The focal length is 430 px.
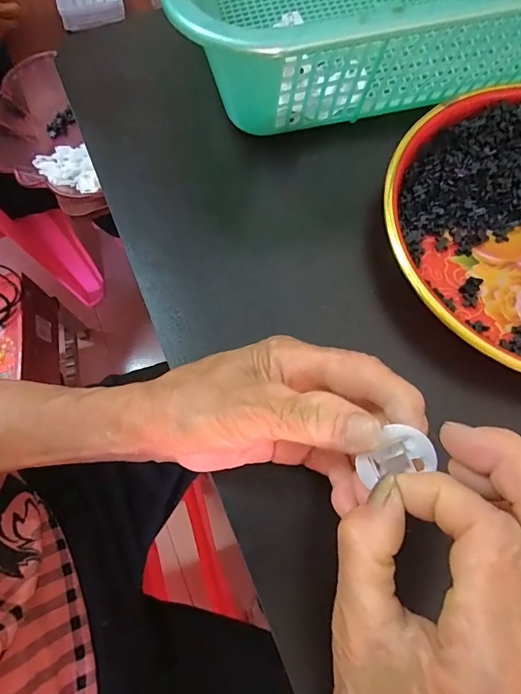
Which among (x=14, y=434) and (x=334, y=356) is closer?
(x=334, y=356)

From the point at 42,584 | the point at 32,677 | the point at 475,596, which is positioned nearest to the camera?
the point at 475,596

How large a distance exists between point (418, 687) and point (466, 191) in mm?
270

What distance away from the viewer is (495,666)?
125 mm

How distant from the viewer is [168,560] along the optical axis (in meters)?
0.926

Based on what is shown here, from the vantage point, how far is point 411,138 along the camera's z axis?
0.287 meters

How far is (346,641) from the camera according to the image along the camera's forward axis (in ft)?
0.520

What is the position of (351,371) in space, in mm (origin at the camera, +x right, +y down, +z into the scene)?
(41, 11, 197)

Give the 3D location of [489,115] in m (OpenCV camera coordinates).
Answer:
(0.160, -0.163, 0.297)

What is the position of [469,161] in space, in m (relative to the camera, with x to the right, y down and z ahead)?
(0.138, -0.124, 0.282)

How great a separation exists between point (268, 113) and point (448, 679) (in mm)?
303

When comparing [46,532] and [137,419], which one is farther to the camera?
[46,532]

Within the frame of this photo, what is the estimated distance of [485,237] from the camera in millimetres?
287

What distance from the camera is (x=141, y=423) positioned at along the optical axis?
20.9 centimetres

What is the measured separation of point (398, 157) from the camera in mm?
282

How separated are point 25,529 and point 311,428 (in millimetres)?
271

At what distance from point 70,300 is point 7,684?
3.087 feet

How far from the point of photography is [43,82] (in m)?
0.594

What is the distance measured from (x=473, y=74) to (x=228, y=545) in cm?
91.4

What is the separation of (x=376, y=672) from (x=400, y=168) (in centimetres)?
26.9

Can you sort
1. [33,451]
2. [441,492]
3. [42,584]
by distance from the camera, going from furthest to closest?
[42,584] > [33,451] > [441,492]

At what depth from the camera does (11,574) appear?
0.976 ft

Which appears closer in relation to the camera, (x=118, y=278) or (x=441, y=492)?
(x=441, y=492)
